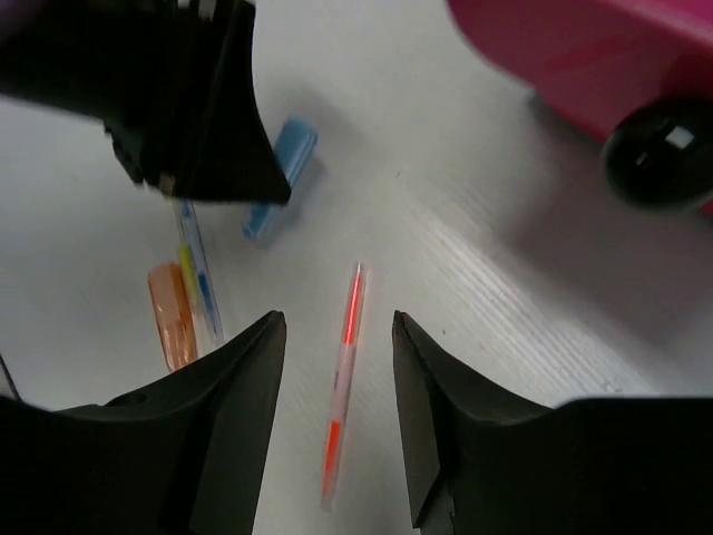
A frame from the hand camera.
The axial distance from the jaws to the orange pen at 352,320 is 7 centimeters.
